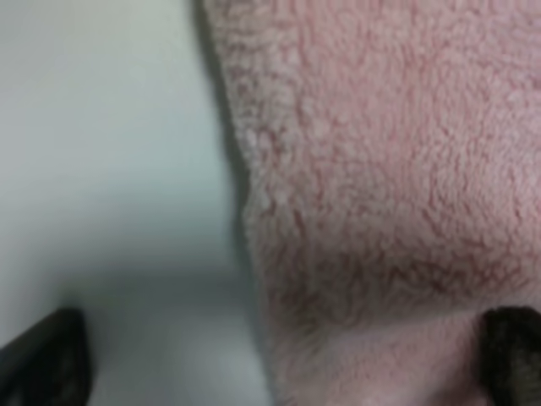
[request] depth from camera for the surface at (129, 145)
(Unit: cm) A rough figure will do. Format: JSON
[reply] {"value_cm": 10}
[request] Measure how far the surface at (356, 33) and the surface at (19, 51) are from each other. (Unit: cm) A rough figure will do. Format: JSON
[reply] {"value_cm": 6}
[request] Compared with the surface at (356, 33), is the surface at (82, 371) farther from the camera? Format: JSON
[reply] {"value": true}
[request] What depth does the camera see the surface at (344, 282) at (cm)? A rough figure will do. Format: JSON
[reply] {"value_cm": 10}
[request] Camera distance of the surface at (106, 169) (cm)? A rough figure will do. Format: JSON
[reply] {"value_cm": 10}
